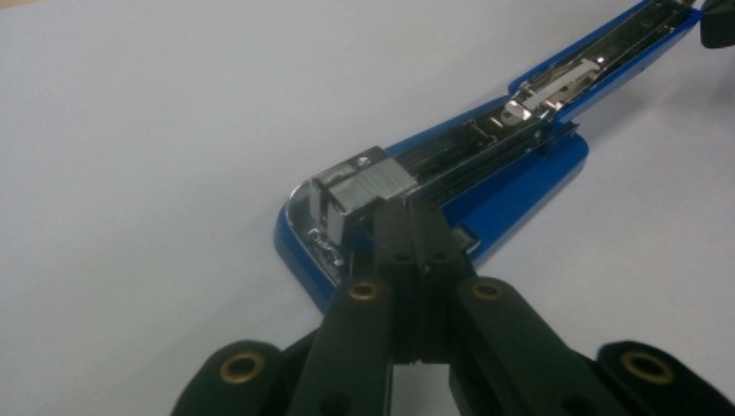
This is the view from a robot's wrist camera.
line length the surface at (368, 84) to the surface at (66, 248) (metres):
0.146
camera-to-surface at (66, 248) distance (metres):
0.126
distance the surface at (689, 378) to the surface at (451, 144) (metres):
0.085
the surface at (368, 84) depth value (metres):
0.196
less depth (the surface at (680, 59) vs the surface at (117, 293)):
surface at (117, 293)
